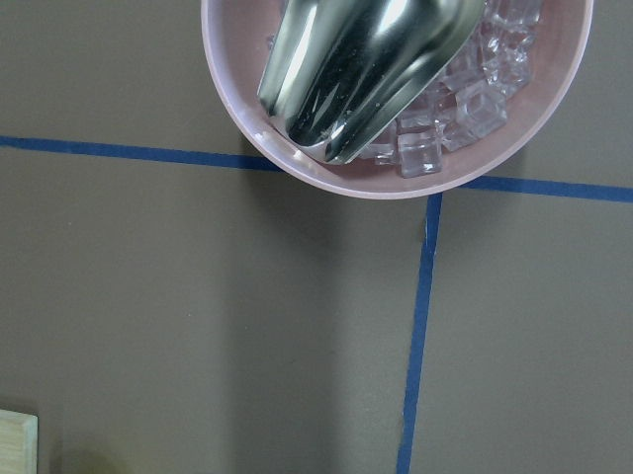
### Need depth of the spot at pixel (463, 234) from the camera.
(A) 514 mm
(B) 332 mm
(B)

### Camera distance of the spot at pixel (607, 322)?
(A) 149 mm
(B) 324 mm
(B)

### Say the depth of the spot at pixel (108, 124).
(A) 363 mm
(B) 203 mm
(A)

